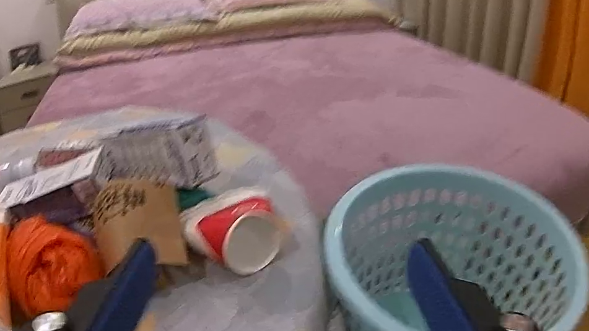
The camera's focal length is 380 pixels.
**Question:** the red-and-white paper cup how wide
**Answer:** About 2.6 in, judging by the image.

**Question:** Which object lies further away from the lens, the teal basket or the red-and-white paper cup?
**Answer:** That would be the teal basket.

